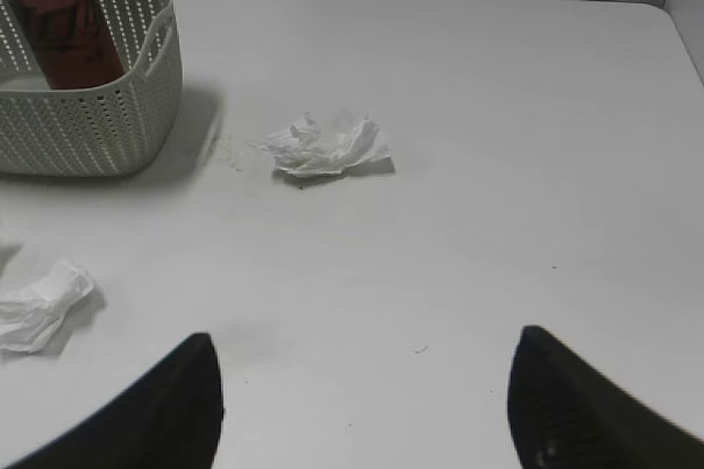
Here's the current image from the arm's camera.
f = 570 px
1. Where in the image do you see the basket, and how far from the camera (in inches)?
(x=94, y=127), 15.4 inches
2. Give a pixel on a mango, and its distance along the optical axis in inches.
Not in view.
